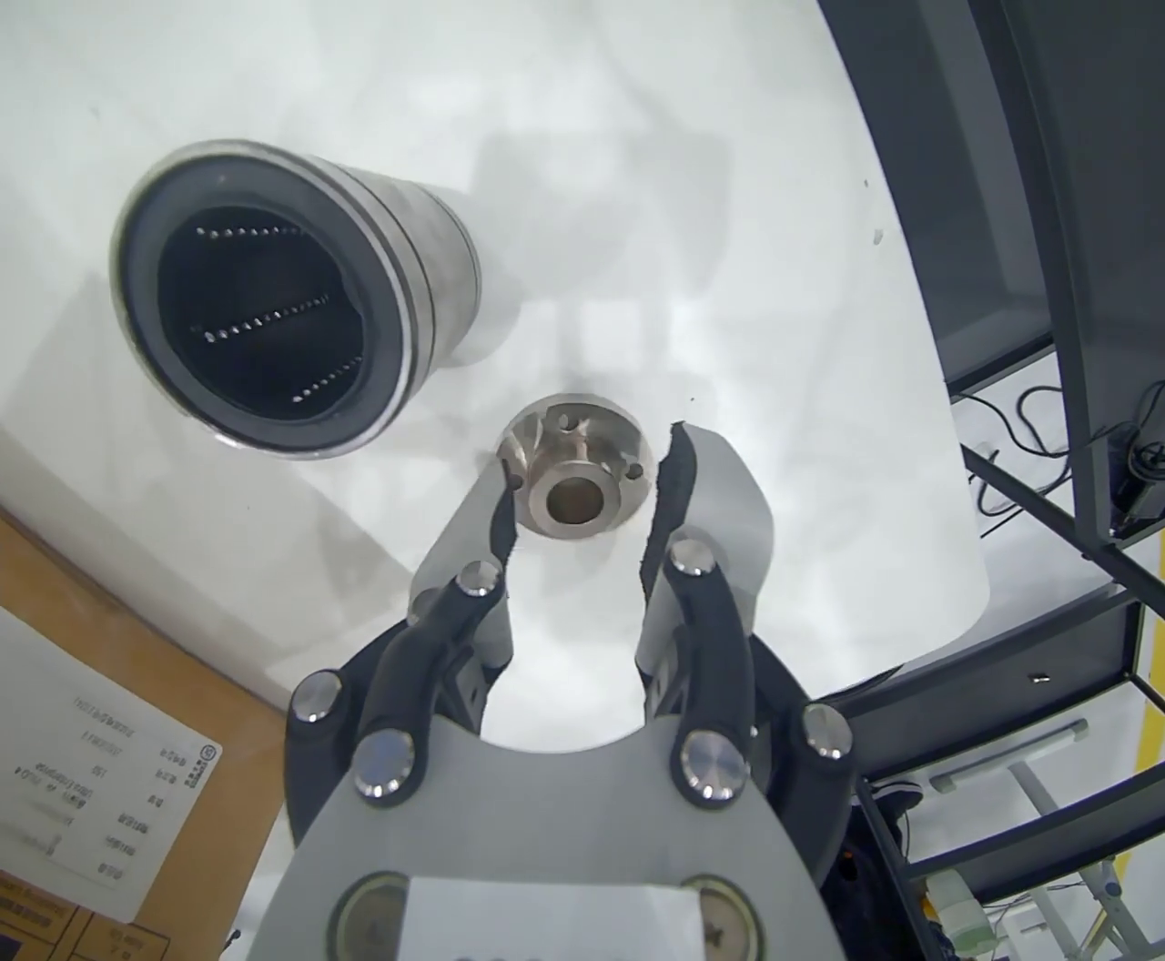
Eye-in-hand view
* **the flanged bushing measured width:** 3.8 cm
* **camera-to-flanged bushing distance:** 12.4 cm
* **distance from camera to the tabletop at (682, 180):** 11.5 cm
